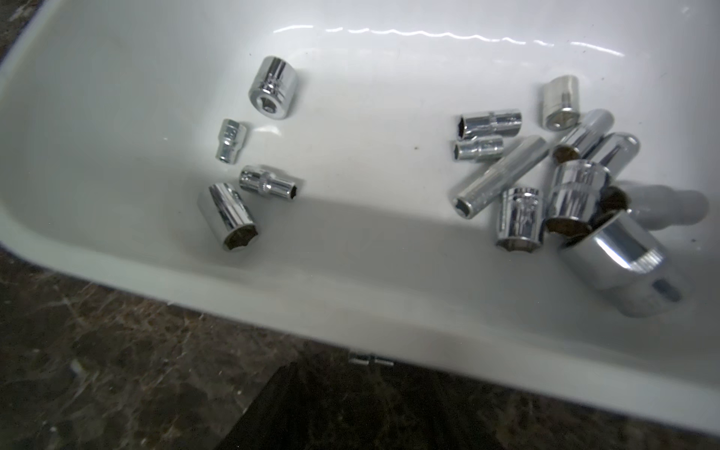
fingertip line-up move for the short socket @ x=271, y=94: Left: 4.4 cm, up: 8.8 cm
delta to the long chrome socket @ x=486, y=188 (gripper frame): Right: 5.4 cm, up: 5.5 cm, forward: 4.1 cm
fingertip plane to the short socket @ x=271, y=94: 7.9 cm
